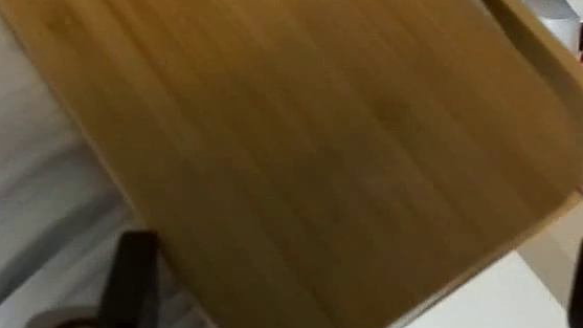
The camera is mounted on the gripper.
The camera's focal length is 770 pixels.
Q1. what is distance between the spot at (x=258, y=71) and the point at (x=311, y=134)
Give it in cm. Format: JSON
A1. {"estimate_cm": 2.0}

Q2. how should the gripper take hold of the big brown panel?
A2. by an edge, with a steady grip

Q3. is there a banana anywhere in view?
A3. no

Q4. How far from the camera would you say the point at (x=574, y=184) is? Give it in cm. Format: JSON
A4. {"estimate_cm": 17.6}

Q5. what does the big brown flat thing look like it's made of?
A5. wood, maybe bamboo

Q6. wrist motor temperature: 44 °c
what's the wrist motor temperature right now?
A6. the wrist motor is at 44 °c.

